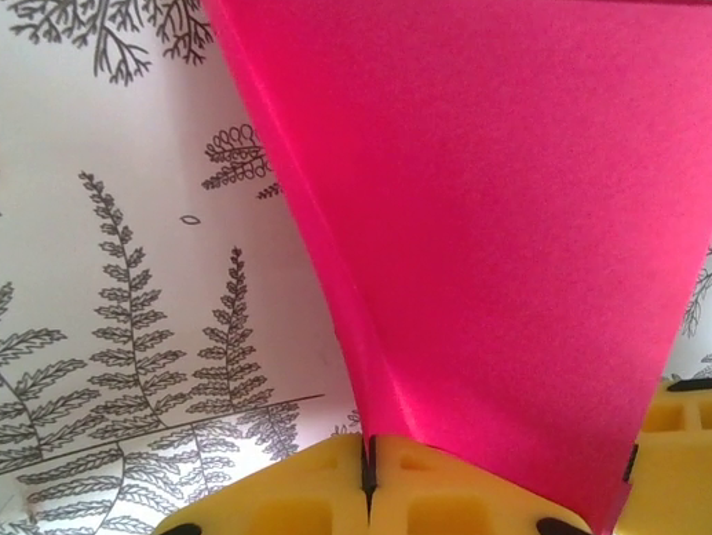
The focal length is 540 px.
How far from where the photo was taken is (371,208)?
0.330 ft

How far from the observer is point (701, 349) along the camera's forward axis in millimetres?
182

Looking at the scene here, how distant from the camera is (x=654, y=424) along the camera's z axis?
0.130 metres

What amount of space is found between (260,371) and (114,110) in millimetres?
55

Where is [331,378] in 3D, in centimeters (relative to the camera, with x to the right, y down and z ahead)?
(-0.5, 2.4, 11.6)

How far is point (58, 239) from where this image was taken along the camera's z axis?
0.287ft

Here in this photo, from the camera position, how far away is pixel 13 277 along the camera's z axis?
8.6 cm

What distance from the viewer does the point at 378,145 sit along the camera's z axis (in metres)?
0.096

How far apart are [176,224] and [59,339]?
1.08 inches

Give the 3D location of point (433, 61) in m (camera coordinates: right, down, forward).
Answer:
(0.013, -0.034, 0.089)

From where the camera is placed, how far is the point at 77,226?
0.088 m

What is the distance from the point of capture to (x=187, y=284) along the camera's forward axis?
9.8 cm

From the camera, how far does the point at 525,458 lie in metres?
0.121

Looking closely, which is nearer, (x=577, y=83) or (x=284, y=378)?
(x=577, y=83)

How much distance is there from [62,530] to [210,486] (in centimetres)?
2.7

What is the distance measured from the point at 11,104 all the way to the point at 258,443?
7.6 centimetres

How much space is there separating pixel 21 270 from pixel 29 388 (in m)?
0.020

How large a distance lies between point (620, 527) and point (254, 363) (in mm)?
98

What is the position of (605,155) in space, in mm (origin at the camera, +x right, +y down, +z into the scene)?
(43, -19, 91)

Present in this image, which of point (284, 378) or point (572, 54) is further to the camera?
point (284, 378)
